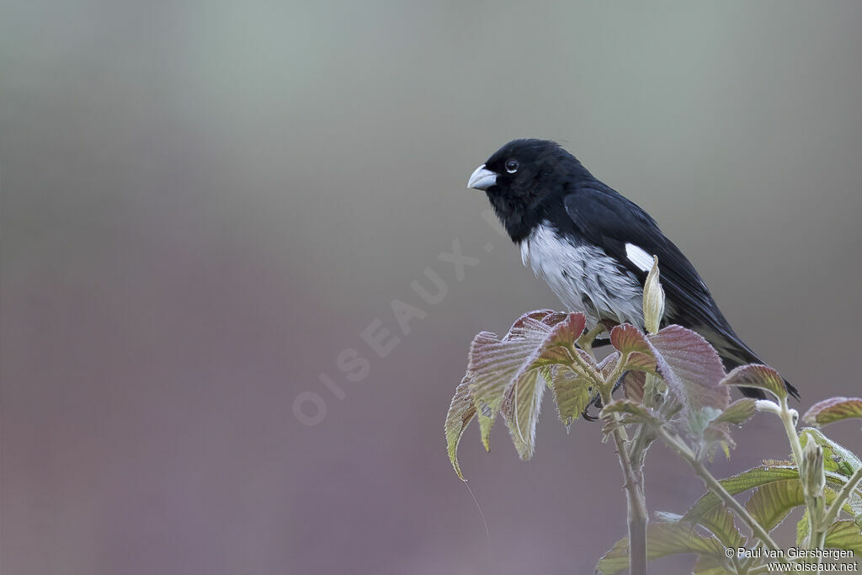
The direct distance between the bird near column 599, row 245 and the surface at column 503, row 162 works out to 5 cm.
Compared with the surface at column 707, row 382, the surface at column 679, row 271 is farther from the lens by 14 cm.
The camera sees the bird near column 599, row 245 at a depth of 31 cm.
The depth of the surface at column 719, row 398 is 17 cm.
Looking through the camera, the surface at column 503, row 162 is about 35 cm away.
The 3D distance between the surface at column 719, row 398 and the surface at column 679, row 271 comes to 14 cm.
